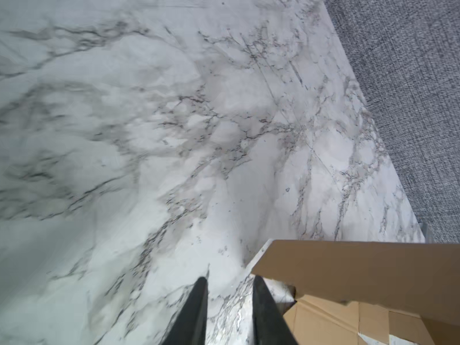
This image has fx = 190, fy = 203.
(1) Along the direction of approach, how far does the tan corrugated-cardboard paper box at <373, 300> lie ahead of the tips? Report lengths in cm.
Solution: 0.7 centimeters
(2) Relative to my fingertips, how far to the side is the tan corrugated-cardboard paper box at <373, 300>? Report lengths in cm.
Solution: right by 8.4 centimeters
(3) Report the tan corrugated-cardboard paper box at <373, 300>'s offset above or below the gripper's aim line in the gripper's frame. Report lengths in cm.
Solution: down by 2.2 centimeters
